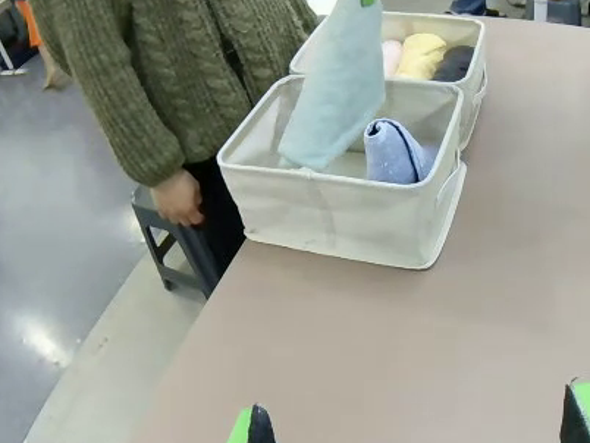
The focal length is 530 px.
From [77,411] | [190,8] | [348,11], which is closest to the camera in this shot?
[348,11]

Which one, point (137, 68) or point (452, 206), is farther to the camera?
point (137, 68)

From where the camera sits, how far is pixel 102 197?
8.110ft

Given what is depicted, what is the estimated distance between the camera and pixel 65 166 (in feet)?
9.084

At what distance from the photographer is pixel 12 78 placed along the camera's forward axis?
13.523 ft

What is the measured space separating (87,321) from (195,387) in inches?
59.17

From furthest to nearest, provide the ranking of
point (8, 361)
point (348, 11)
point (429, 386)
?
point (8, 361) > point (348, 11) > point (429, 386)

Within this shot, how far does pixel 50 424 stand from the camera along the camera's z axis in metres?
1.611

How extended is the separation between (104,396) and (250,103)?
1219mm

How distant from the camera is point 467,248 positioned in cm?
65.6

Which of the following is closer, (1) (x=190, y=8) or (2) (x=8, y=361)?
(1) (x=190, y=8)

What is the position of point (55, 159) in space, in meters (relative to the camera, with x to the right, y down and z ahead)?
(-1.397, -0.372, 2.872)

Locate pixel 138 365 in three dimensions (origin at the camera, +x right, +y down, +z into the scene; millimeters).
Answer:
(-536, 477, 1703)

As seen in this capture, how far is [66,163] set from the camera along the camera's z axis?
2.794 meters

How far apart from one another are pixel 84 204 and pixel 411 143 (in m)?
2.205

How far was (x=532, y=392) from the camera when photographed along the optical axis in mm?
502

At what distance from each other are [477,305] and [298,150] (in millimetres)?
279

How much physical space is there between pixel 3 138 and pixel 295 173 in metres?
3.387

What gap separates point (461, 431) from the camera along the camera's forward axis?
1.618ft

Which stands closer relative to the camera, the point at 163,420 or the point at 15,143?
the point at 163,420

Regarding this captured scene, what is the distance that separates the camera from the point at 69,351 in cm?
183.8

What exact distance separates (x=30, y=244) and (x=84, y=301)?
602 millimetres

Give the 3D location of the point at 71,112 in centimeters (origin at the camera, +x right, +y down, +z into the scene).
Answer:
(-148.7, -72.8, 326.9)
